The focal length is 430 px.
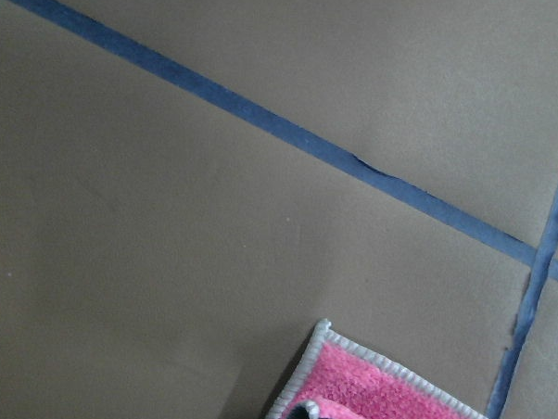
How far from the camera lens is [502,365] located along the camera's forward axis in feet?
0.693

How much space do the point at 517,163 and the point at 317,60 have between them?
11.9cm

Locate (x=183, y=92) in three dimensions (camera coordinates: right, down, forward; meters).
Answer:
(-0.044, -0.055, 0.202)

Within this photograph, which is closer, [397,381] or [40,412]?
[40,412]

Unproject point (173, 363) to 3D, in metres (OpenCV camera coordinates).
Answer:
(-0.045, 0.066, 0.185)

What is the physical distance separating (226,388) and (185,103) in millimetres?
130

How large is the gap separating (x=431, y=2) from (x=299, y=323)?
0.600 feet

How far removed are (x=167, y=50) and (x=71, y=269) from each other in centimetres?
10.8

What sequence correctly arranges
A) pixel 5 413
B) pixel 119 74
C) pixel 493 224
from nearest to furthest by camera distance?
1. pixel 5 413
2. pixel 119 74
3. pixel 493 224

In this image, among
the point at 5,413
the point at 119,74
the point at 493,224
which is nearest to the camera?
the point at 5,413

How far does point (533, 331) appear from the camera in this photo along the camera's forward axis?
0.711 feet

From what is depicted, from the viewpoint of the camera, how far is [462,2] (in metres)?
0.235

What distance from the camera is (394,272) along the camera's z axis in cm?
20.8

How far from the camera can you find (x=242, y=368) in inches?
7.45

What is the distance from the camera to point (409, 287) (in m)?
0.208

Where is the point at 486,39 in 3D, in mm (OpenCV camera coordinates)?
(113, -93, 235)

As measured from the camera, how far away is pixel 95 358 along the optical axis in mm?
180

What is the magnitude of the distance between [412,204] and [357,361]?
3.15 inches

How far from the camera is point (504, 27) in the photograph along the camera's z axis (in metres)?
0.238

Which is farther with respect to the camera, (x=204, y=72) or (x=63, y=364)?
(x=204, y=72)

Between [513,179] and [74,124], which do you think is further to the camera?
[513,179]

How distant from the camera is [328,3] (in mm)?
221

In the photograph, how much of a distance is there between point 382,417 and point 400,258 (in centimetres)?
7.4
